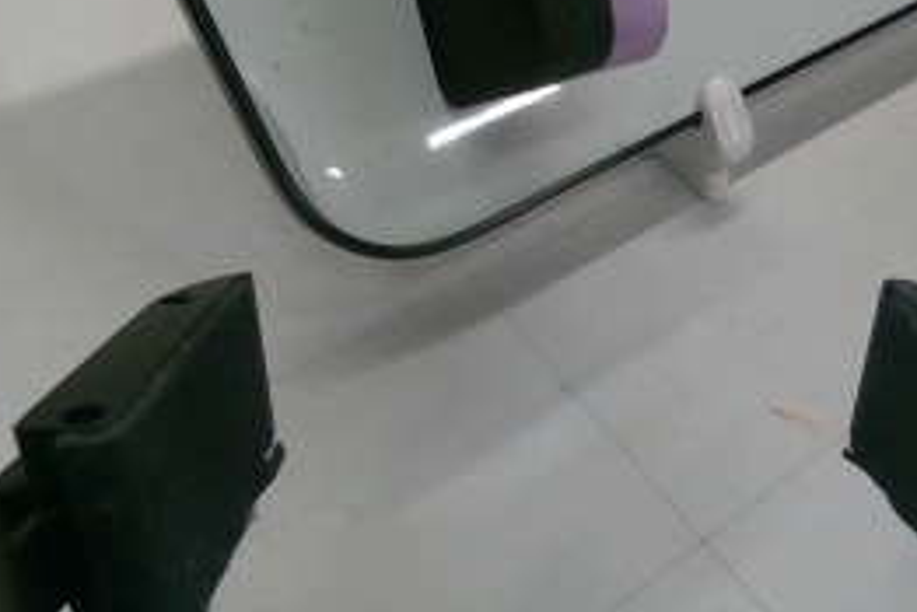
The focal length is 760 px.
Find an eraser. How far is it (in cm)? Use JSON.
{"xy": [537, 26], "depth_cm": 13.1}
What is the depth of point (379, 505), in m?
0.172
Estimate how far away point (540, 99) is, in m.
0.182
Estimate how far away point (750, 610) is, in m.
0.163
